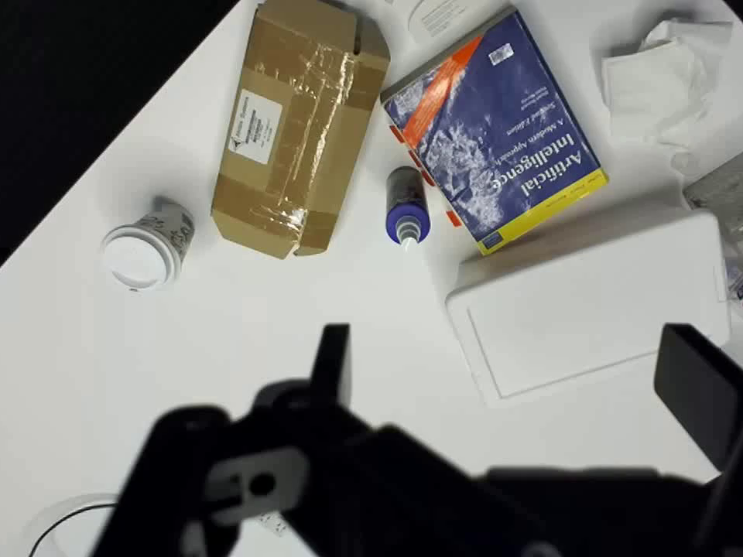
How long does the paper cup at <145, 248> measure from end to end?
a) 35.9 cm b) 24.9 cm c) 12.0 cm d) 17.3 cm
c)

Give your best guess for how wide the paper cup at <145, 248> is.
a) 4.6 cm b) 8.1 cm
b)

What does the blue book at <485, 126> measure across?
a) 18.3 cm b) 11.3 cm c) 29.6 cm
a)

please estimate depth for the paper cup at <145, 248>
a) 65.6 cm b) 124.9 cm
a)

